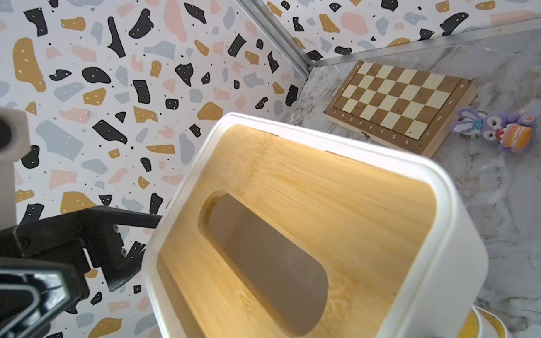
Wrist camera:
How far from the camera would you say the spot at (x=134, y=104) is?
[1] 29.4 cm
[2] 246.2 cm
[3] 121.2 cm
[4] 59.6 cm
[4]
State how much farther from the camera the spot at (x=309, y=31) is than the spot at (x=447, y=143).
[1] 51.1 cm
[2] 29.4 cm
[3] 17.0 cm
[2]
What's the distance between the spot at (x=529, y=61) and the spot at (x=447, y=143)?
[1] 24.2 cm
[2] 14.0 cm
[2]
For my depth test, please say which of the spot at (x=100, y=288) and the spot at (x=258, y=312) is the farther object.
[1] the spot at (x=258, y=312)
[2] the spot at (x=100, y=288)
[2]
How far from the camera would you say the spot at (x=195, y=190) is?
[1] 20.3 cm
[2] 12.7 cm
[1]
what is distance of the spot at (x=529, y=61) to the camera
[1] 16.1 cm
[2] 24.3 cm
[3] 36.4 cm
[3]
Please compute the straight-line distance between the spot at (x=134, y=104) and the spot at (x=100, y=288).
[1] 36.3 cm
[2] 7.7 cm
[3] 13.0 cm
[4] 21.7 cm
[1]
